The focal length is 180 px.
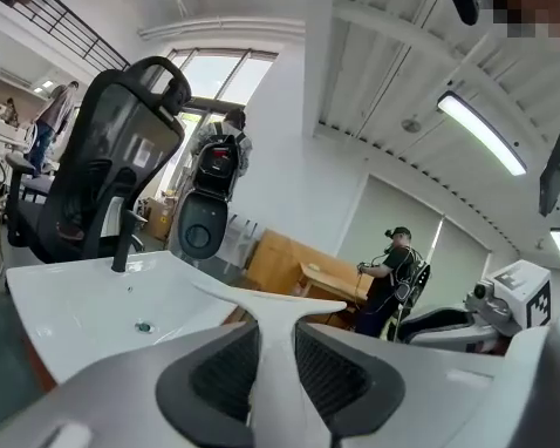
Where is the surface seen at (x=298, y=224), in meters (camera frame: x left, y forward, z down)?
(-0.282, 2.746, 0.007)

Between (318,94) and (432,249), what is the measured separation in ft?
10.164

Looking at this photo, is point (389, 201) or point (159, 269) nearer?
point (159, 269)

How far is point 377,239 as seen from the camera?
2690 millimetres

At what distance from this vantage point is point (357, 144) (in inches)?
107.89

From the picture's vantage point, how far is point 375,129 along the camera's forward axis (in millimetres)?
2302

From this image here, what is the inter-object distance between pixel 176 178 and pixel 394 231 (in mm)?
3636

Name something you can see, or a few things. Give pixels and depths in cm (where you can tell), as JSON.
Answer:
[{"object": "person", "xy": [398, 275], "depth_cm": 143.7}, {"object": "basin", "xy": [77, 305]}]

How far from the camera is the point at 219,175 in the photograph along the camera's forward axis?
1147 millimetres

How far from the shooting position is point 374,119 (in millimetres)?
2111

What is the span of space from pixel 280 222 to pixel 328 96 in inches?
75.75

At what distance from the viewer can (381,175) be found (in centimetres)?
270.1

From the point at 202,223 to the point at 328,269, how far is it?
2070 mm

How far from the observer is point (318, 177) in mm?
2772

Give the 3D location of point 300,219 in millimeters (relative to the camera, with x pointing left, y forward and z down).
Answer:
(-319, 2749, -66)

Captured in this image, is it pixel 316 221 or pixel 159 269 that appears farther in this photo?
pixel 316 221

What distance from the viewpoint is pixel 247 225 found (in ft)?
8.534

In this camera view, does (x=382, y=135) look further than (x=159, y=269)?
Yes
